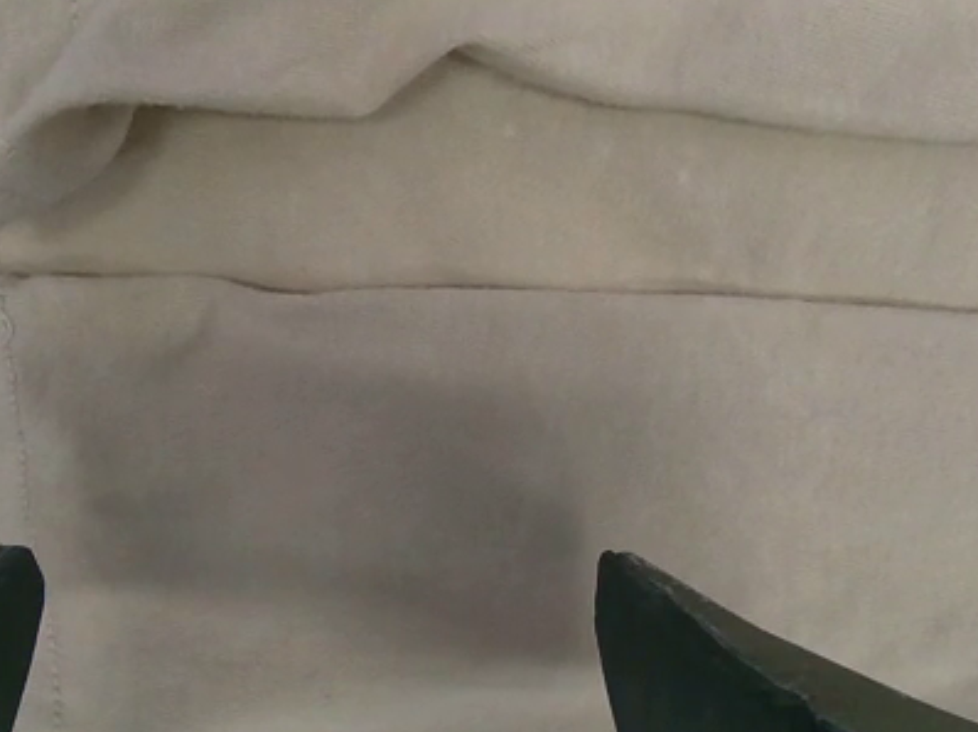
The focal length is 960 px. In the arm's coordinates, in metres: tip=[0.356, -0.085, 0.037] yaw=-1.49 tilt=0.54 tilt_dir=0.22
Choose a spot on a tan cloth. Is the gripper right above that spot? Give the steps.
Tan cloth: at (409, 214)
Where the gripper would land: (331, 507)
Offset right in the image ≈ 0.012 m
Offset up in the image ≈ 0.052 m
Image right, in the arm's axes = (cos(yaw), sin(yaw)) = (cos(-1.49), sin(-1.49)) = (0.081, -0.997)
Image up, in the arm's axes = (-sin(yaw), cos(yaw)) = (0.997, 0.081)
Move = offset right × image right + offset up × image up = 0.012 × (0.081, -0.997) + 0.052 × (0.997, 0.081) = (0.053, -0.008) m
Goal = tip + move = (0.356, -0.085) + (0.053, -0.008) = (0.409, -0.093) m
Length of the move = √(0.053² + (-0.008)²) = 0.054 m
Lined up (within 0.02 m)? 0.054 ≥ 0.02, so no
